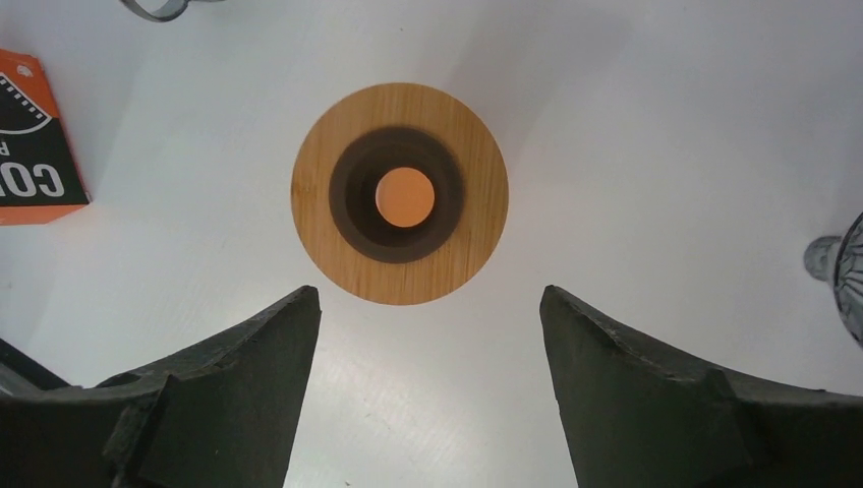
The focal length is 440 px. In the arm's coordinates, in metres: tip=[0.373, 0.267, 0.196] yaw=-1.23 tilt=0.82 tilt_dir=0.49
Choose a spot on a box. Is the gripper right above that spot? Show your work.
Box: pixel (43, 193)
Where the gripper would land: (447, 273)
Error right in the image ≈ -0.332 m
Error up in the image ≈ 0.041 m
Image right, in the arm's axes = (cos(yaw), sin(yaw)) = (cos(-1.23), sin(-1.23)) = (0.334, -0.942)
Image up, in the arm's axes = (-sin(yaw), cos(yaw)) = (0.942, 0.334)
Move = error right * image right + error up * image up = -0.332 * (0.334, -0.942) + 0.041 * (0.942, 0.334) = (-0.072, 0.326) m
Goal = tip + move = (0.373, 0.267) + (-0.072, 0.326) = (0.301, 0.593) m
Distance to move = sqrt((-0.072)^2 + 0.326^2) = 0.334 m
Lined up (within 0.02 m)? 0.334 >= 0.02, so no
